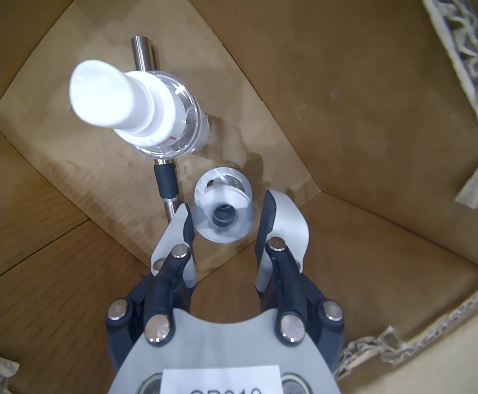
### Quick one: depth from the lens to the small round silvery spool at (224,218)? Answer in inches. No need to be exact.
roughly 6in

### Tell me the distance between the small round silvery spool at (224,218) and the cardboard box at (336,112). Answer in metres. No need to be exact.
roughly 0.10m

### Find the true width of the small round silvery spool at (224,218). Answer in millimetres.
roughly 45mm

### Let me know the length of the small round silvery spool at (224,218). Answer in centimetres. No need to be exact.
roughly 6cm

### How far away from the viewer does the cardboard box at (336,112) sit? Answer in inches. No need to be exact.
roughly 4in

